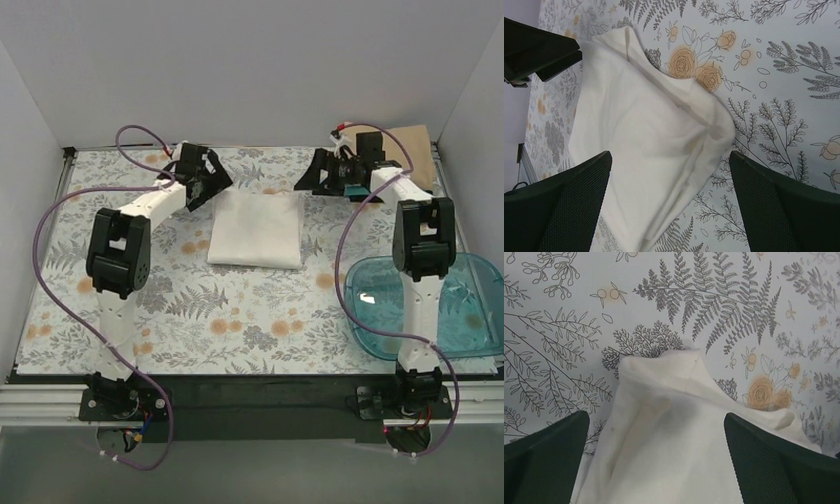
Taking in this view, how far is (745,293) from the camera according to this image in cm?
23.3

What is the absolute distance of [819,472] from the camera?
0.064 meters

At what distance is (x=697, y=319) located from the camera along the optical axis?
0.692ft

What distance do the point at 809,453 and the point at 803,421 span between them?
26.1 cm

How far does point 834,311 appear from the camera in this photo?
30.9 centimetres

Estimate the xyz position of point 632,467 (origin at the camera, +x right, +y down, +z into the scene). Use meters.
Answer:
(-0.028, 0.064, 0.172)

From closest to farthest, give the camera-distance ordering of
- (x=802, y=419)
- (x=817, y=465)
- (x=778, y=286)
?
1. (x=817, y=465)
2. (x=778, y=286)
3. (x=802, y=419)

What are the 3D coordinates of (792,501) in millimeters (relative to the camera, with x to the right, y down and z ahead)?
(37, 38, 76)

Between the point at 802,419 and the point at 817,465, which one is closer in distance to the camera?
the point at 817,465

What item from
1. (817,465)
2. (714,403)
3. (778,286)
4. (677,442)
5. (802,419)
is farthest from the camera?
(802,419)

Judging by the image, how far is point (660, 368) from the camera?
0.602ft

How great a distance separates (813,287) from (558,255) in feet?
0.861

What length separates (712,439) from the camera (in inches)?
7.92

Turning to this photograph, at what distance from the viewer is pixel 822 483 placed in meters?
0.062

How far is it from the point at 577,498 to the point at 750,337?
0.689 feet

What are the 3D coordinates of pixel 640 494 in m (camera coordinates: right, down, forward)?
(-0.024, 0.086, 0.176)

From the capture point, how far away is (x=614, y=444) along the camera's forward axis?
0.180 m

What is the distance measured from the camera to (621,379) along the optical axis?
17.4 cm

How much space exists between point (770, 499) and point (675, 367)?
0.118 m

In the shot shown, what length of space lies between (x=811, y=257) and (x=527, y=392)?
0.991 ft

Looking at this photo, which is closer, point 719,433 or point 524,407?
point 524,407

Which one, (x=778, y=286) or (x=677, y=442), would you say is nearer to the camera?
(x=677, y=442)
